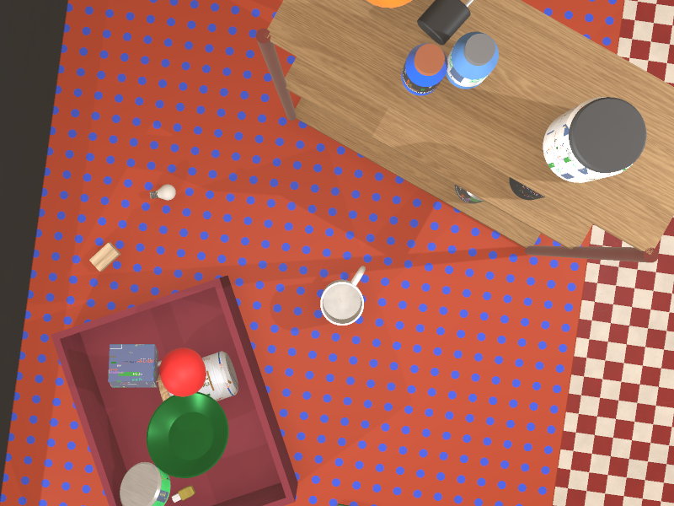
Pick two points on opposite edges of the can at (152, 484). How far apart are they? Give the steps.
True span ≈ 8.6 cm
Opposite edges: (121, 484), (170, 484)
Span in pixels = 170 − 121 = 49 px
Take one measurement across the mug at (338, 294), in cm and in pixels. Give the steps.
True span ≈ 7.3 cm
Opposite edges: (322, 294), (362, 296)
Span in pixels = √((362 − 322)² + (296 − 294)²) = 40 px
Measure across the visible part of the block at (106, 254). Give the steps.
True span ≈ 5.0 cm
Opposite edges: (94, 266), (115, 247)
Span in pixels = √((115 − 94)² + (266 − 247)²) = 28 px
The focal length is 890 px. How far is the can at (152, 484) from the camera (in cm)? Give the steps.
Distance from the camera = focal length × true span ÷ span in pixels = 890 × 8.6 ÷ 49 = 156.2 cm
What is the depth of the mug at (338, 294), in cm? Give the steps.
Distance from the camera = focal length × true span ÷ span in pixels = 890 × 7.3 ÷ 40 = 162.4 cm
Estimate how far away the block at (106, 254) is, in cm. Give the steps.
Distance from the camera = focal length × true span ÷ span in pixels = 890 × 5.0 ÷ 28 = 158.9 cm
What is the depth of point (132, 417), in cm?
162.5
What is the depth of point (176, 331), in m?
1.623
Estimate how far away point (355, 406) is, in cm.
162.8
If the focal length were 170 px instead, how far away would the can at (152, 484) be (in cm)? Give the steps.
Distance from the camera = focal length × true span ÷ span in pixels = 170 × 8.6 ÷ 49 = 29.8 cm
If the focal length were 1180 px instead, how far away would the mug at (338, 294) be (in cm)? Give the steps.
Distance from the camera = focal length × true span ÷ span in pixels = 1180 × 7.3 ÷ 40 = 215.3 cm
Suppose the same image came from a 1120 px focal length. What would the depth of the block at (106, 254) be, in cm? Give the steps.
Distance from the camera = focal length × true span ÷ span in pixels = 1120 × 5.0 ÷ 28 = 200.0 cm
